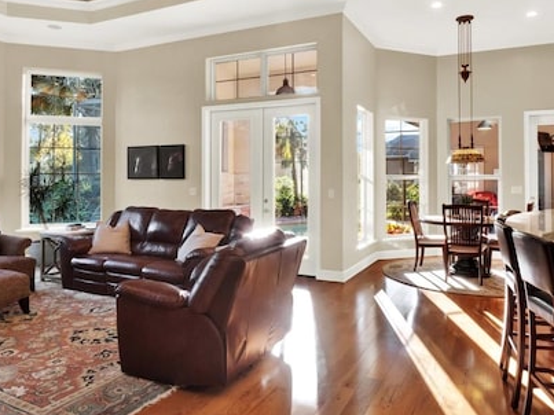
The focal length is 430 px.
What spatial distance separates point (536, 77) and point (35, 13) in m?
7.53

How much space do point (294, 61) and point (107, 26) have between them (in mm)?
2798

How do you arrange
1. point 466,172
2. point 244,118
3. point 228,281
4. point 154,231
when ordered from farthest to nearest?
point 466,172 > point 244,118 > point 154,231 > point 228,281

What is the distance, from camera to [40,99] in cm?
680

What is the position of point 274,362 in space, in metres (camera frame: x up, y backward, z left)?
(-1.08, -3.15, 0.01)

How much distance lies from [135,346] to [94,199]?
15.8 feet

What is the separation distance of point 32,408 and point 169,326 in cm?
83

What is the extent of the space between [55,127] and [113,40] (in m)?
1.64

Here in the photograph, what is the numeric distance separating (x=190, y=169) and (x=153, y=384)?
4060 mm

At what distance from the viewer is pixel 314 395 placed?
8.77ft

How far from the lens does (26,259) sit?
4.89 m

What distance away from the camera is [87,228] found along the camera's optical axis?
239 inches

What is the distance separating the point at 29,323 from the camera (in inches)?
158

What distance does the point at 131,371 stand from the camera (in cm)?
292

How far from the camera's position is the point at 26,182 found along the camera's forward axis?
6.67 meters

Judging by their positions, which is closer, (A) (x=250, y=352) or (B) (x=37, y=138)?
(A) (x=250, y=352)

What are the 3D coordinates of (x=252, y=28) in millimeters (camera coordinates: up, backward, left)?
(2500, -5867, 341)

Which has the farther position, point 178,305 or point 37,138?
point 37,138

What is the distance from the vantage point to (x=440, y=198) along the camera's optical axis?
23.8ft

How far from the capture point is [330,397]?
8.65 ft

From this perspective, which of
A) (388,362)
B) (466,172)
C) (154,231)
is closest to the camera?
(388,362)

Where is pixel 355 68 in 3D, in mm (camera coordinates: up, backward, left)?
(1923, -5788, -1080)

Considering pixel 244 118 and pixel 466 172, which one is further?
pixel 466 172
